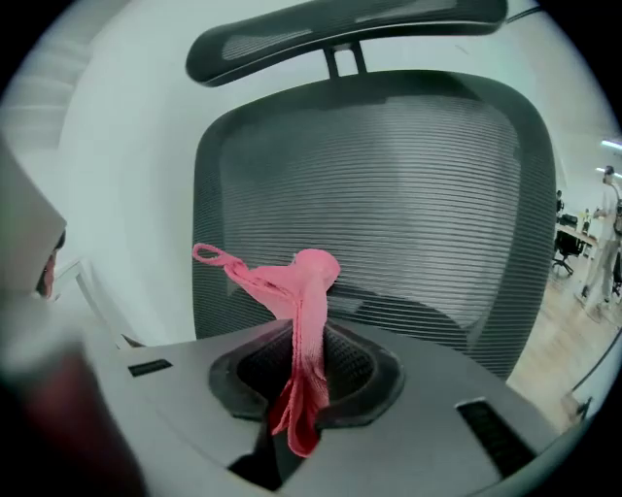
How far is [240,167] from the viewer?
0.206 m

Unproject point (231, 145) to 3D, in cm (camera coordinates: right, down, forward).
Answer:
(-13.7, -17.7, 20.9)

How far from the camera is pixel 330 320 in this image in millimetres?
93

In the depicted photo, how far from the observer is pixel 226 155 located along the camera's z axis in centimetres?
21.1

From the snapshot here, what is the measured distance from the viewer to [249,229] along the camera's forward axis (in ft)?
0.640

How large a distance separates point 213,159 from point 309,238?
0.766ft

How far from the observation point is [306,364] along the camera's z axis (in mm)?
89

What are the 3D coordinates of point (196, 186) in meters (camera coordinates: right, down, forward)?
(-0.199, -0.105, 0.210)

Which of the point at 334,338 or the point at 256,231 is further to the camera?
the point at 256,231

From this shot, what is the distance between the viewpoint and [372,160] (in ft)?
0.455

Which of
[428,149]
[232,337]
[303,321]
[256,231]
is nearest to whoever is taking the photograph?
[232,337]

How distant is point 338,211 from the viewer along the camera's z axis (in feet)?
0.495

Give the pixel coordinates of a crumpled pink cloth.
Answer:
[297,290]

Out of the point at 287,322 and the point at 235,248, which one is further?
the point at 235,248

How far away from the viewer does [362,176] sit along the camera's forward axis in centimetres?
14.3

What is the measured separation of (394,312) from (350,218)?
98mm

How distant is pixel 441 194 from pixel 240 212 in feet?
0.821

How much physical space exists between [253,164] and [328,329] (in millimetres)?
234
